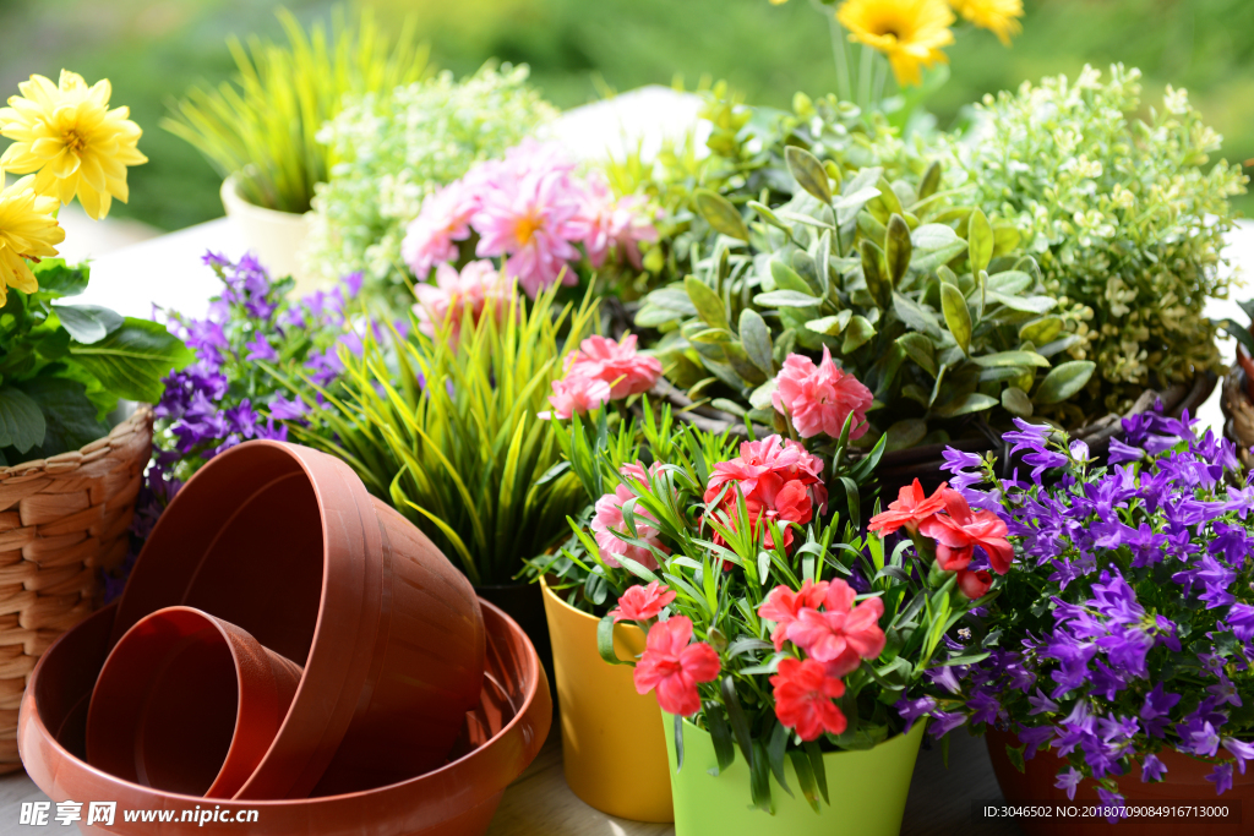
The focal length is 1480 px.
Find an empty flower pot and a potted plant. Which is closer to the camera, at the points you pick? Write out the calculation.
Empty flower pot: pixel (321, 615), depth ≈ 58.2 cm
Potted plant: pixel (1111, 223), depth ≈ 76.5 cm
Compare the depths: 58.2 < 76.5
Closer to the camera: empty flower pot
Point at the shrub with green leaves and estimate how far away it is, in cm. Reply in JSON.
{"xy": [866, 304], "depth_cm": 72.5}
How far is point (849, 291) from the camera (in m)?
0.729
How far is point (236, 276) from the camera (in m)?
0.853
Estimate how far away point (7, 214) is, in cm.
61.0
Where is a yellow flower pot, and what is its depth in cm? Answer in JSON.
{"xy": [606, 720], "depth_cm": 67.2}
